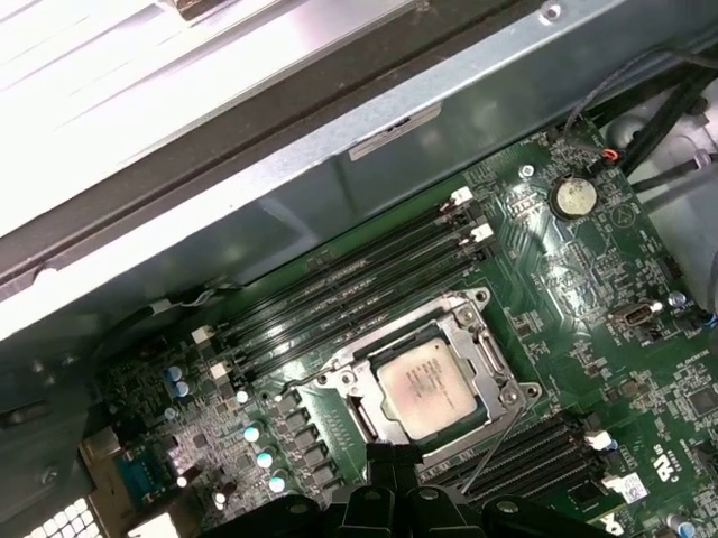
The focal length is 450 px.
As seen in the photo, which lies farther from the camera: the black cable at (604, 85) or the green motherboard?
the green motherboard

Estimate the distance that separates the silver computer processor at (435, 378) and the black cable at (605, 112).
roughly 17.5 centimeters

